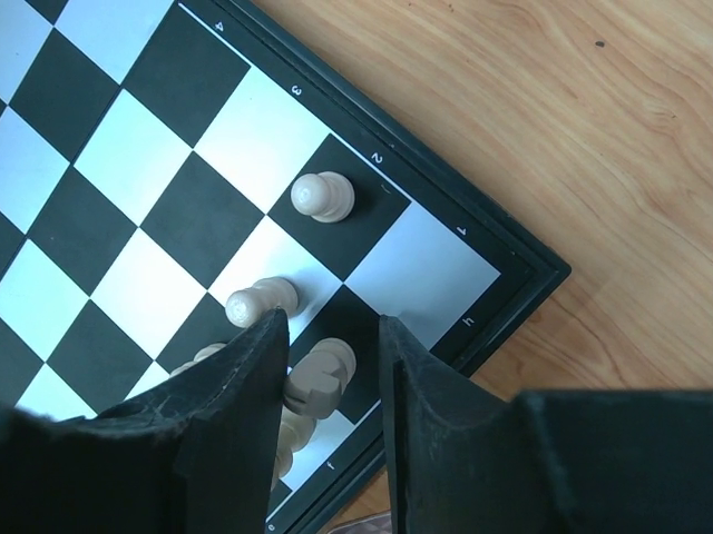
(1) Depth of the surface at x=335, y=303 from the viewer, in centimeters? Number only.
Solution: 16.2
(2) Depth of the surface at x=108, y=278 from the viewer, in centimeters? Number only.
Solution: 17.9
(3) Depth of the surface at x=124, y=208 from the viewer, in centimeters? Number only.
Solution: 17.4
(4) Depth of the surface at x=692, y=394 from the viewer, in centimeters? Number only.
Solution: 3.5
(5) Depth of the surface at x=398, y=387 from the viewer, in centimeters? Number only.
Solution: 9.2
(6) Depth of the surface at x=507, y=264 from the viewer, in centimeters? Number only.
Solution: 14.9
